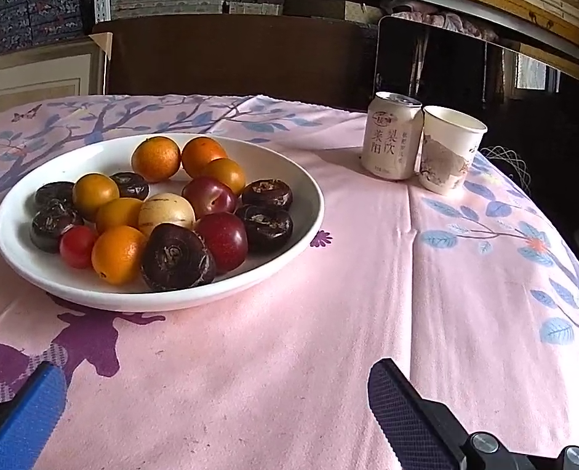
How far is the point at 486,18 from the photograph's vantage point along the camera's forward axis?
1007mm

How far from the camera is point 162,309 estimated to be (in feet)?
0.63

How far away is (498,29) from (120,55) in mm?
1347

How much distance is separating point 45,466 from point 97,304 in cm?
9.0

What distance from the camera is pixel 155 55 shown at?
3.578 ft

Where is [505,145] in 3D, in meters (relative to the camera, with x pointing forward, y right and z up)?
(1.109, 0.741, 0.304)

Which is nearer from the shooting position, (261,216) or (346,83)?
(261,216)

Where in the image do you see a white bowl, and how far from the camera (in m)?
(303, 189), 0.315 m

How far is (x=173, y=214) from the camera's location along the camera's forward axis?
234 millimetres

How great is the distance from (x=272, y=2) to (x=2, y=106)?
1.06 m

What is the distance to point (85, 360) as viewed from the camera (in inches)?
7.11

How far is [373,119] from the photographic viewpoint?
39.8 centimetres

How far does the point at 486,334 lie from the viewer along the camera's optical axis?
8.92 inches

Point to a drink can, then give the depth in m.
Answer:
[393, 135], 0.390 m

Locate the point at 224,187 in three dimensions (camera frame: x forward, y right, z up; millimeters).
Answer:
(274, -47, 35)

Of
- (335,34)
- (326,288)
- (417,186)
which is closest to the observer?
(326,288)

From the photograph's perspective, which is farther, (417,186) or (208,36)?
(208,36)

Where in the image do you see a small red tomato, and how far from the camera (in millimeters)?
(76, 246), 214 millimeters

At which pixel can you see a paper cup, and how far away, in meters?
(450, 149), 0.368 meters

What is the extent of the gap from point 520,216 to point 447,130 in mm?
125

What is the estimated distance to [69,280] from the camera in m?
0.21
